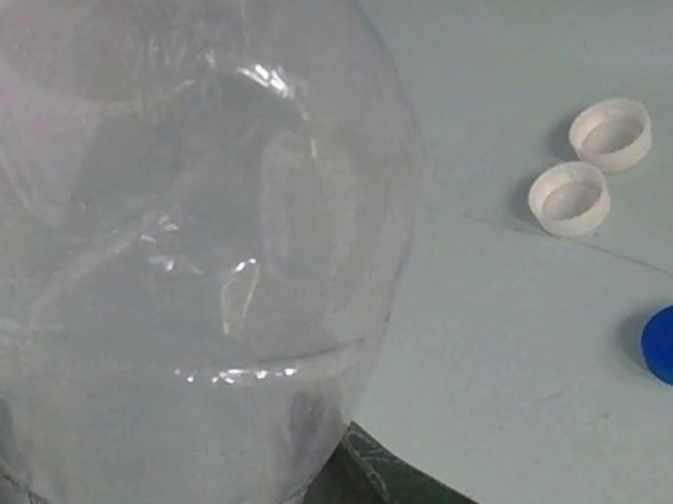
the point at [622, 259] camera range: 34.6 cm
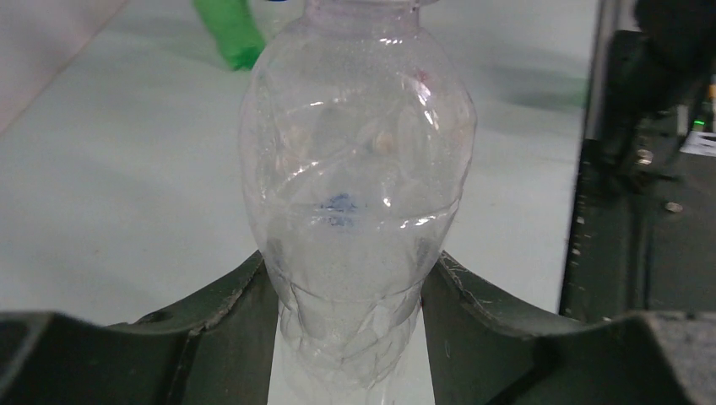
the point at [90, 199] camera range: 42.0 cm
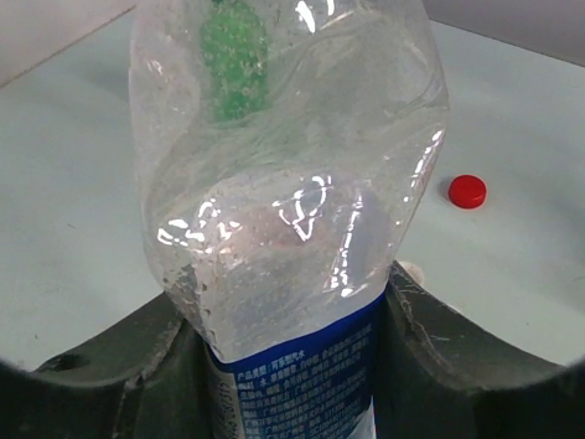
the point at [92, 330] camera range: 41.0 cm
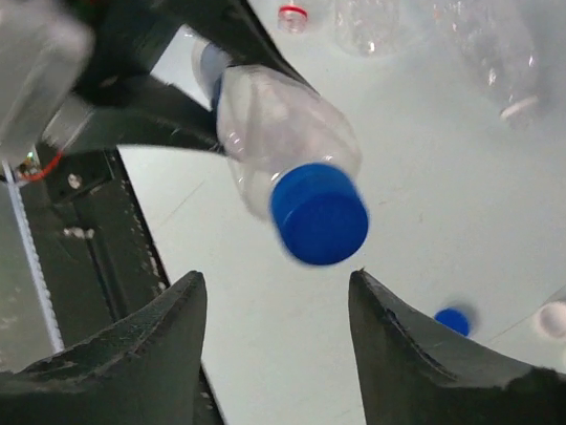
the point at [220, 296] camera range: 43.3 cm
